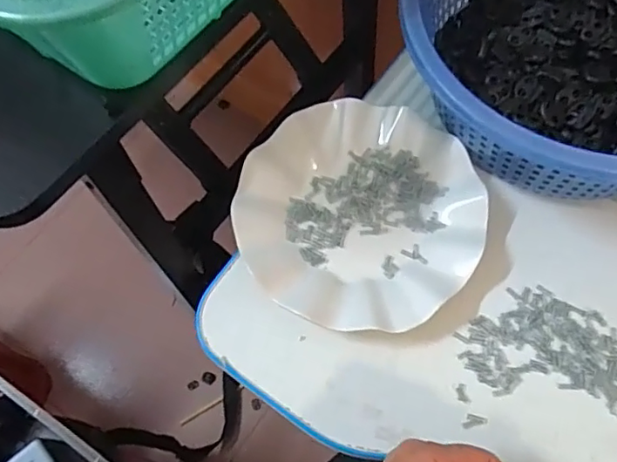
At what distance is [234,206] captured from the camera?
16.63 inches

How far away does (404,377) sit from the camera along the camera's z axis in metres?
0.384

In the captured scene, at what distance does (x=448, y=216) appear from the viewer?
16.55 inches

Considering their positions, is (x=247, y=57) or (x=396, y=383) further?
(x=247, y=57)

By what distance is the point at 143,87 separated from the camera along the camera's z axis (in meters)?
0.373

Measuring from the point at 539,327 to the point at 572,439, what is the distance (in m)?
0.074

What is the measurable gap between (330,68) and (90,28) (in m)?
0.396

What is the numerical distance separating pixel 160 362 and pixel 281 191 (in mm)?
1041

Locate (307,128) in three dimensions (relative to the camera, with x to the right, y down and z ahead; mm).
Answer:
(-1, -82, 449)

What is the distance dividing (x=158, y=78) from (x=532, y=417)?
0.334 metres

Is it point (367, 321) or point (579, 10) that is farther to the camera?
point (579, 10)

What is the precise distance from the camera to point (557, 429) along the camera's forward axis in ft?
1.196

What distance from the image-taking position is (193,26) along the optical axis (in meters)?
0.371

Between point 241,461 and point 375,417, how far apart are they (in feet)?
2.239

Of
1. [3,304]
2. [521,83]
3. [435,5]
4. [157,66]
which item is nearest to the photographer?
[157,66]

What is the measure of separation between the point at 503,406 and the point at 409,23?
264mm

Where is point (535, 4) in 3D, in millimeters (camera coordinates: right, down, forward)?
(188, -187, 456)

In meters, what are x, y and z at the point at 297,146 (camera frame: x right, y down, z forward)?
(-0.009, -0.067, 0.447)

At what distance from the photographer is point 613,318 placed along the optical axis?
392 mm

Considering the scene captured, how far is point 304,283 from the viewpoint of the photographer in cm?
40.3

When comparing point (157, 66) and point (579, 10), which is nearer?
point (157, 66)

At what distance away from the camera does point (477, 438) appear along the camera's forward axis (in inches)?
14.36

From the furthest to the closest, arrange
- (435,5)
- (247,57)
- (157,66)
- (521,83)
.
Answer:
(247,57) > (435,5) > (521,83) > (157,66)
